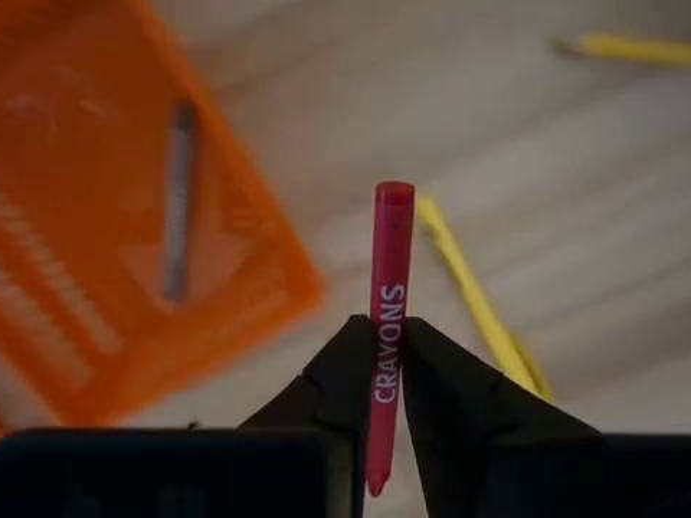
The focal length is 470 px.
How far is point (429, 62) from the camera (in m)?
0.197
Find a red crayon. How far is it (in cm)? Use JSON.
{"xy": [395, 199], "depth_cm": 8.3}
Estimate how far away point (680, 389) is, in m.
0.250
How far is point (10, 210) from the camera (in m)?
0.192
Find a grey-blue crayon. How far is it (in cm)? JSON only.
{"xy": [183, 130], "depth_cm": 19.1}
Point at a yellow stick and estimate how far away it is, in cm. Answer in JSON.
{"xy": [518, 367], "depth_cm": 22.8}
